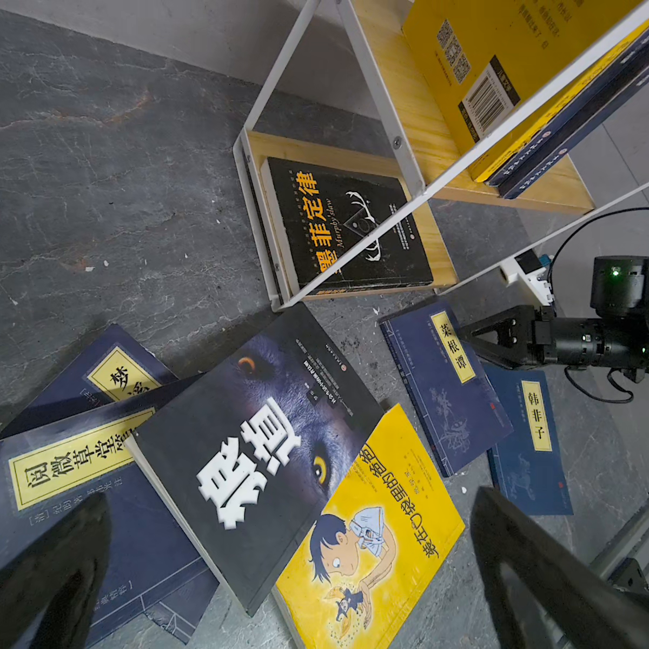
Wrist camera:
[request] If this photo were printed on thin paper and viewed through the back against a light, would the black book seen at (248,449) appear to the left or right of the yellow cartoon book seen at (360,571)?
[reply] right
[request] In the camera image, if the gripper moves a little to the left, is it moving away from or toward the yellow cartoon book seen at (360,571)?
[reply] away from
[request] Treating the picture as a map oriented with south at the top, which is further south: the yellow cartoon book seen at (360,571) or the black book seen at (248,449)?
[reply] the black book
